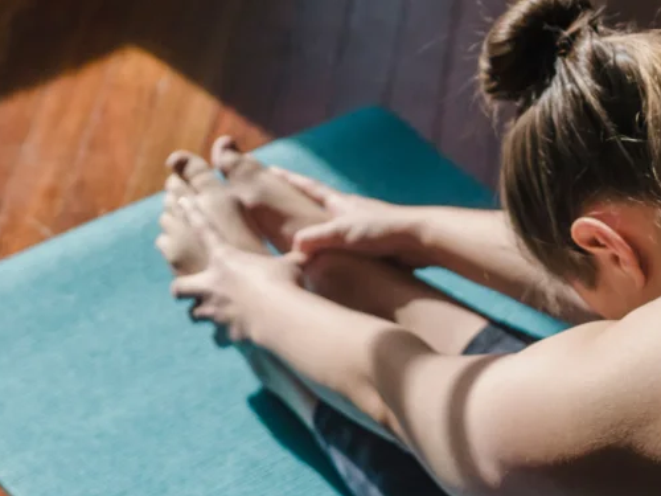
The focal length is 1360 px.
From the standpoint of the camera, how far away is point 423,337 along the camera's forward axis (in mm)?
1324

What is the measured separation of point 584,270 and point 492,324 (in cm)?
28

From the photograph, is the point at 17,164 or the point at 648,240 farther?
the point at 17,164

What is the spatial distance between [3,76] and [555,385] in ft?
3.56

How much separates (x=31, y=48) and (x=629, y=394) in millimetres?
1178

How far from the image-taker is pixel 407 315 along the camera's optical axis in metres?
1.35

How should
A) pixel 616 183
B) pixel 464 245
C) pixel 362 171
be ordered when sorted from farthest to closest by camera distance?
1. pixel 362 171
2. pixel 464 245
3. pixel 616 183

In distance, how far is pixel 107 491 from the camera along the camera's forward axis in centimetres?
138

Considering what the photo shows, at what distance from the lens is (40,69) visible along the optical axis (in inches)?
70.5

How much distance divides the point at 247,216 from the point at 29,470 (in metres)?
0.33

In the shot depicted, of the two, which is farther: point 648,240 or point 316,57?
point 316,57

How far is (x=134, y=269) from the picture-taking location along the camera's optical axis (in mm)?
1550

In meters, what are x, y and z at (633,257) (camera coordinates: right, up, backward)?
(0.22, -0.01, -0.99)

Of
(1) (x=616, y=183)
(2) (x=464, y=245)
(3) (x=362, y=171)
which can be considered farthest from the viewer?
(3) (x=362, y=171)

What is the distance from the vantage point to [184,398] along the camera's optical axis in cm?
144

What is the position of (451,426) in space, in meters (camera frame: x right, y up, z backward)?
(0.09, -0.14, -1.04)

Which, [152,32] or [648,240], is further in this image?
[152,32]

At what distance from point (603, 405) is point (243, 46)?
1047 mm

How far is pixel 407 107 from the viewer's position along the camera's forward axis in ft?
5.64

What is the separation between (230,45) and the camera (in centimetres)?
181

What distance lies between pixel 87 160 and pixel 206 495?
498 millimetres

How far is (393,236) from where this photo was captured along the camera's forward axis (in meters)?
1.39

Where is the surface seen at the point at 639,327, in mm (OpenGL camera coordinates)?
(201, -52, -875)
